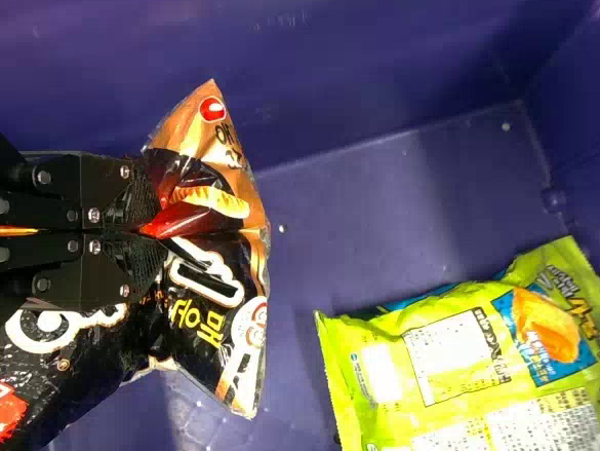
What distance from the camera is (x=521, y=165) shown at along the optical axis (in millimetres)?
258

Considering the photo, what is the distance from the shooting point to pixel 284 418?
0.805 ft

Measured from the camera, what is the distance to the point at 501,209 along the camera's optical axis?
254 millimetres

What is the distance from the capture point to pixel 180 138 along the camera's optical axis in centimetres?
16.0

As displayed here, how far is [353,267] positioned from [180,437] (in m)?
0.15

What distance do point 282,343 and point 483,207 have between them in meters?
0.15

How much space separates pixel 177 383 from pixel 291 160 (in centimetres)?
16.2

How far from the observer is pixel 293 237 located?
263mm

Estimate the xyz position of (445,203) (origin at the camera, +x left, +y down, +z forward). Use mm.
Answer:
(-93, -14, 258)

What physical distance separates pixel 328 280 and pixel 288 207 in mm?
55

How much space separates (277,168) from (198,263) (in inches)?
5.10

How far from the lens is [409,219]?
10.18 inches

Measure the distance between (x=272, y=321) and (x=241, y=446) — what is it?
7.8 centimetres

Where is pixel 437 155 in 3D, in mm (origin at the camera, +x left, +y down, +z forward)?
(-90, -46, 265)

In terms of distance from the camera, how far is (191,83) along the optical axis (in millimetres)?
185

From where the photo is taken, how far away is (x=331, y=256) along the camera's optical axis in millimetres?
259

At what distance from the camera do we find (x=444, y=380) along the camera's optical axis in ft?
0.67

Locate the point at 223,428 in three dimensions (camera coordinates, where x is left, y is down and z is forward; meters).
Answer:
(0.048, 0.126, 0.248)
